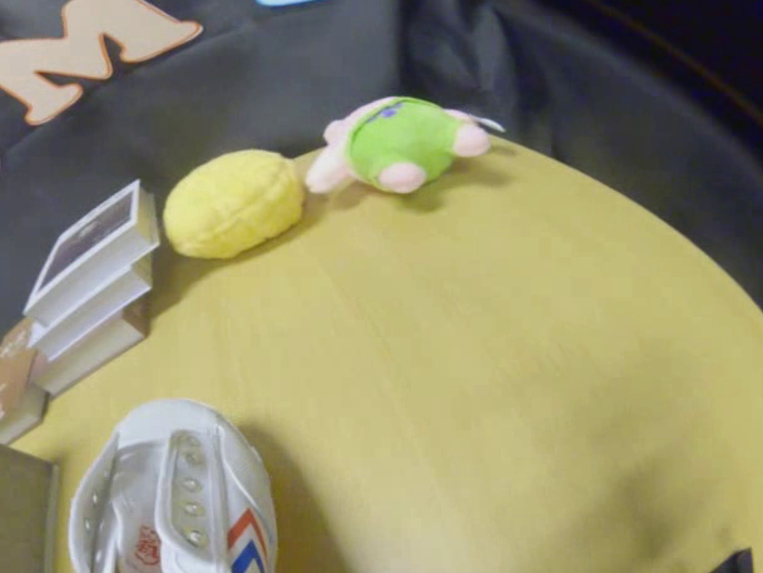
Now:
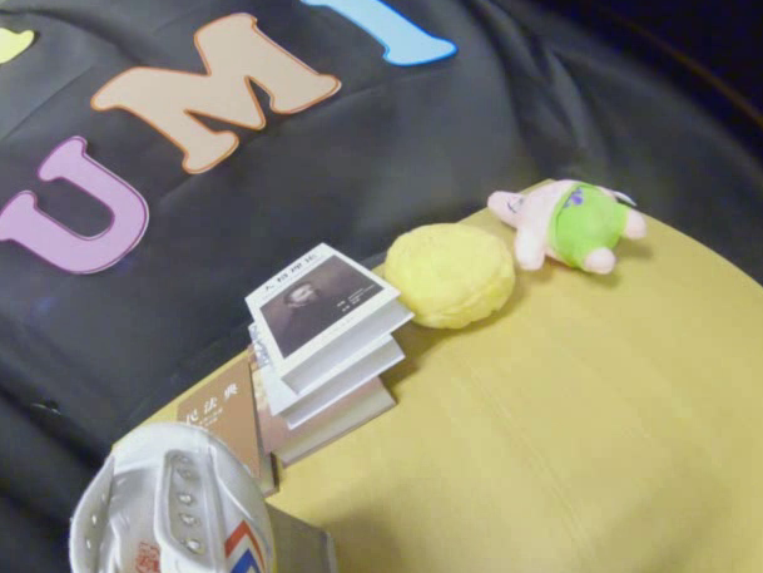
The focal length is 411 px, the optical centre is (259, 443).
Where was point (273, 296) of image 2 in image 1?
[74, 232]
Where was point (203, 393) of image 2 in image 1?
[24, 324]
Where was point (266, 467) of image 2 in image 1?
[36, 399]
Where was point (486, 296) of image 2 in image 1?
[244, 221]
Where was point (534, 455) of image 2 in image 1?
[235, 399]
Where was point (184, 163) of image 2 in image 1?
[27, 117]
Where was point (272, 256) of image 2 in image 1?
[110, 191]
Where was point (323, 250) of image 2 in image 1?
[133, 185]
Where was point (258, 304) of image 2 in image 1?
[63, 240]
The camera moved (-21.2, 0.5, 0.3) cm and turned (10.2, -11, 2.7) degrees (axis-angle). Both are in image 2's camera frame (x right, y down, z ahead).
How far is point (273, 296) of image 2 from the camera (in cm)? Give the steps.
Same point in image 1: (74, 232)
Lens distortion: too large to triangulate
Depth by eye: about 59.5 cm
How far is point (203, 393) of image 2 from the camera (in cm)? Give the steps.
Same point in image 1: (24, 324)
Lens distortion: too large to triangulate
Depth by eye: about 70.4 cm
